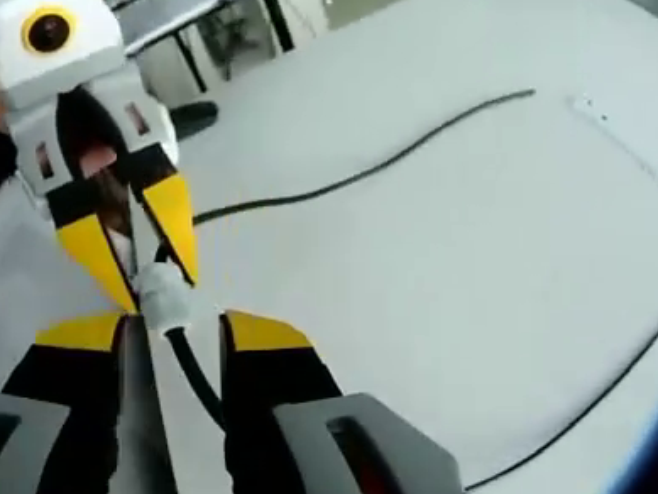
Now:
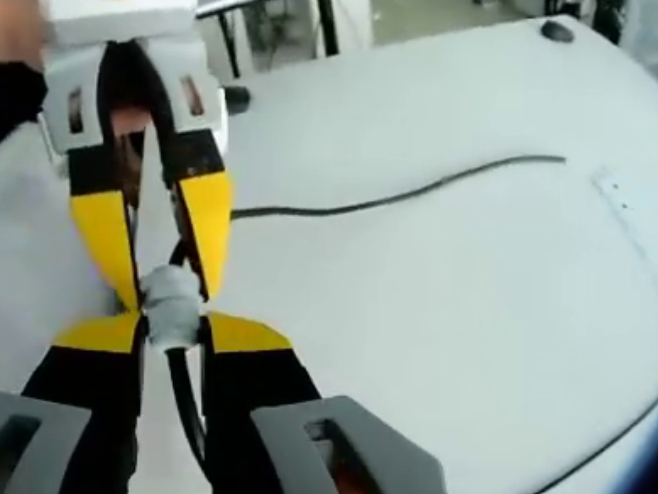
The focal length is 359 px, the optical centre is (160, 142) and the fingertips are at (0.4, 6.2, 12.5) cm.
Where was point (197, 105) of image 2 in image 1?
[142, 126]
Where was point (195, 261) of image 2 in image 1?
[173, 254]
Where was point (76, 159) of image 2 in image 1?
[54, 199]
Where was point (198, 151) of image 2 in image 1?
[152, 163]
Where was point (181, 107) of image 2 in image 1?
[130, 130]
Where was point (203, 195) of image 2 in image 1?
[164, 197]
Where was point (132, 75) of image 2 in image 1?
[86, 117]
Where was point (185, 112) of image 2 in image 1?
[133, 134]
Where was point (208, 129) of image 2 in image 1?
[157, 143]
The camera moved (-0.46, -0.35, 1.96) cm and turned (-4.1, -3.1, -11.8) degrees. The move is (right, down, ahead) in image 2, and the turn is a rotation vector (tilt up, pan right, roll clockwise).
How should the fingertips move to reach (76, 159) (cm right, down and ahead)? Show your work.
Match in image 1: (54, 199)
Lens distortion: too large to triangulate
Depth by eye ≈ 13.9 cm
Right of the camera = (x − centre x) × depth ÷ focal length = (76 − 160) × 13.9 ÷ 359 = -3.3 cm
Down from the camera = (y − centre y) × depth ÷ focal length = (159 − 142) × 13.9 ÷ 359 = 0.7 cm
From the fingertips = (right, down, depth) − fingertips = (-3.3, 0.7, 13.9) − (0.4, 6.2, 12.5) = (-3.7, -5.5, 1.4) cm
Between the fingers? no
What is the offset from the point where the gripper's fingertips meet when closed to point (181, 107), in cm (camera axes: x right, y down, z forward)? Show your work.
Match in image 1: (130, 130)
Lens distortion: too large to triangulate
Depth by eye ≈ 15.3 cm
Right of the camera = (x − centre x) × depth ÷ focal length = (181 − 160) × 15.3 ÷ 359 = 0.9 cm
Down from the camera = (y − centre y) × depth ÷ focal length = (107 − 142) × 15.3 ÷ 359 = -1.5 cm
From the fingertips = (right, down, depth) − fingertips = (0.9, -1.5, 15.3) − (0.4, 6.2, 12.5) = (0.5, -7.7, 2.8) cm
Between the fingers? no
